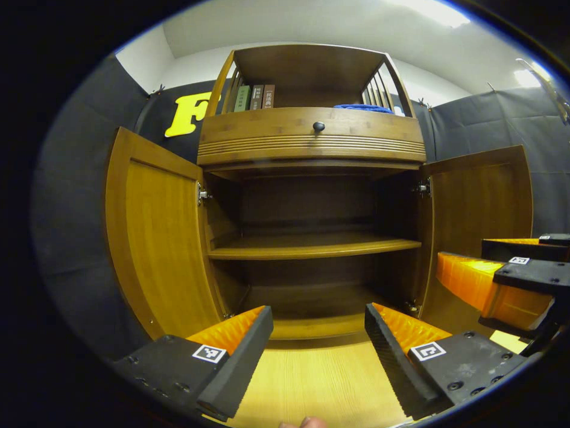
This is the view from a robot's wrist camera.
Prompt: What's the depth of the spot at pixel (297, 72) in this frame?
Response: roughly 634 mm

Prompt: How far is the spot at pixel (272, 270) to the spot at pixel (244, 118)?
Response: roughly 675 mm

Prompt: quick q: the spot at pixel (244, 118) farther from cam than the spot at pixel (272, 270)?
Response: no

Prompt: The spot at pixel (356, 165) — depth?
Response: roughly 408 mm

